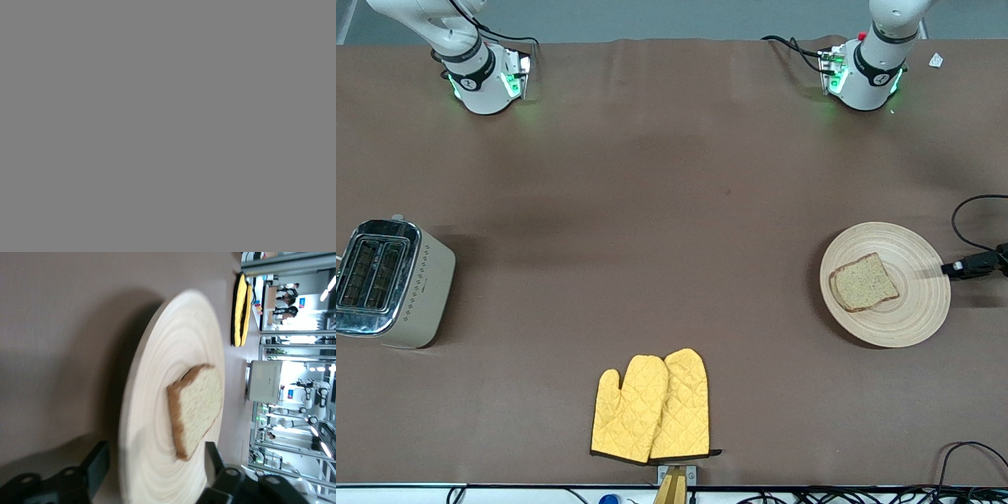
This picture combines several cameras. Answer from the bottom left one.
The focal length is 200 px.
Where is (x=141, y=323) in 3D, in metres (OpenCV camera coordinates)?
(-0.031, -0.063, 0.225)

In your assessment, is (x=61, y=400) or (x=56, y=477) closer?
(x=56, y=477)

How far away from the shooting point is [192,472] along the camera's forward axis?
0.343m

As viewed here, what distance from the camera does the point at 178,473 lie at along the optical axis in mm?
304

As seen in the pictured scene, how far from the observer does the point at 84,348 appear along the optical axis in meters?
0.161

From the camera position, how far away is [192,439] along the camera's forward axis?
0.302 m

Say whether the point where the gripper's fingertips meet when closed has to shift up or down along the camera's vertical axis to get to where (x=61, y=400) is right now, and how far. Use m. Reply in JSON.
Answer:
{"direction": "up", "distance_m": 0.047}

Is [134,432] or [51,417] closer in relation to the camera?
[51,417]

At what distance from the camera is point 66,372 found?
148mm

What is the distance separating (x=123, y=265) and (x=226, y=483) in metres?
0.198

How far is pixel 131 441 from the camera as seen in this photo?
16.3 cm

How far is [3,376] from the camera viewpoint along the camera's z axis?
0.114 meters

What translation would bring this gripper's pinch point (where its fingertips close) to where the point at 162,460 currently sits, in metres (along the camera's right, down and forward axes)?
(0.001, 0.042, 0.098)

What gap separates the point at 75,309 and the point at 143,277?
10.3 centimetres

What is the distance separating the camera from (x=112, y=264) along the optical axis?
0.179 meters

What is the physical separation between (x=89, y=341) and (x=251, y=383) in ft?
3.857

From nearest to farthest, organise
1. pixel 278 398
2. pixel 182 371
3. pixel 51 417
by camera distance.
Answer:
pixel 51 417 → pixel 182 371 → pixel 278 398

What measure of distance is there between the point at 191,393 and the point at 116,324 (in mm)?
144

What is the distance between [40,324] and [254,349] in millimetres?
1460

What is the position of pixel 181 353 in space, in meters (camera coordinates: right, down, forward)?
(0.017, -0.037, 0.282)

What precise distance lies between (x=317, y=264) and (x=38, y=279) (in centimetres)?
69.4

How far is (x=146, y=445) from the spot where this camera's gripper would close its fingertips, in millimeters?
58

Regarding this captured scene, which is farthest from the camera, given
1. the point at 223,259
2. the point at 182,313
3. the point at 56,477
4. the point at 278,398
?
the point at 278,398

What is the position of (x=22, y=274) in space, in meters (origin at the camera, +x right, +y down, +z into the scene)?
(-0.086, -0.062, 0.118)

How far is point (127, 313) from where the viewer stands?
203 millimetres

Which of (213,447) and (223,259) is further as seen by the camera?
(223,259)

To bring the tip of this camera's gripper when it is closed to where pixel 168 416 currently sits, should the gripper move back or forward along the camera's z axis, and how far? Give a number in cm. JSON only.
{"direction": "forward", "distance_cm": 10.8}
